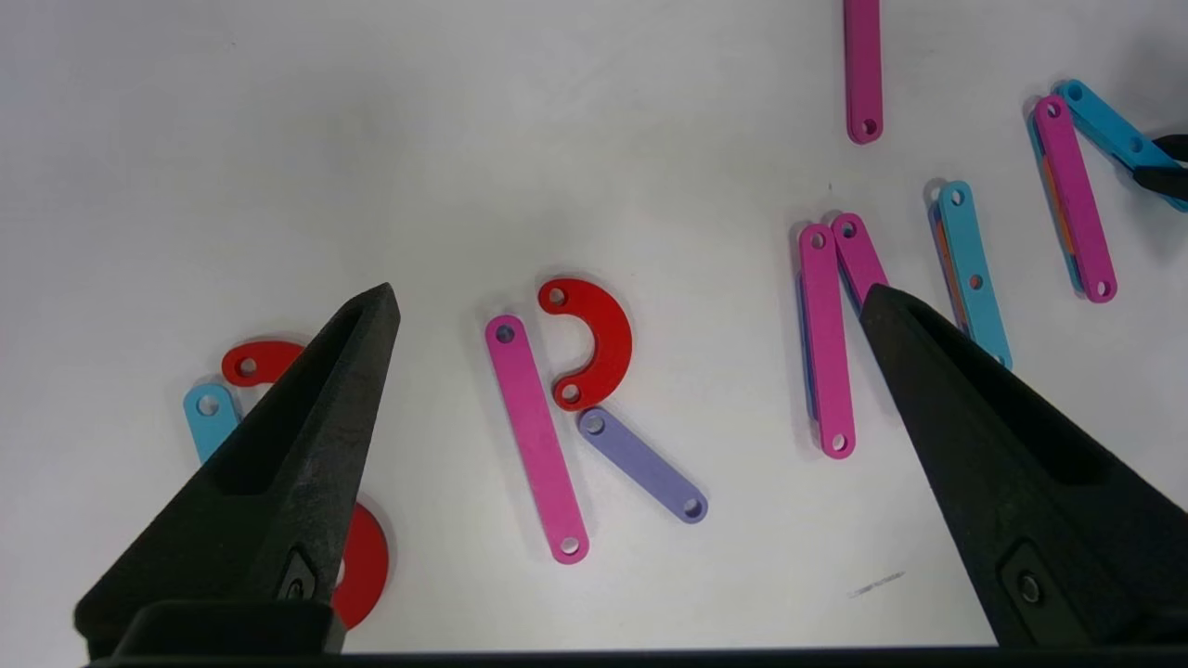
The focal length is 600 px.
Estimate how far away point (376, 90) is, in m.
0.296
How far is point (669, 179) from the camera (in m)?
0.322
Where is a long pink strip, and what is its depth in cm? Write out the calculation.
Position in the image: (1053, 119)
Edge pixels: (1046, 97), (1104, 302)
Size in the image = sqrt((1104 - 1046)^2 + (302 - 97)^2) = 213 px
Actual size ≈ 13.0 cm
Depth = focal length * actual size / size in the image = 600 * 13.0 / 213 = 36.6 cm
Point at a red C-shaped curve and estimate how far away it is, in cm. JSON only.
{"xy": [571, 295], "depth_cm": 30.9}
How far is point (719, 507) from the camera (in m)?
0.330
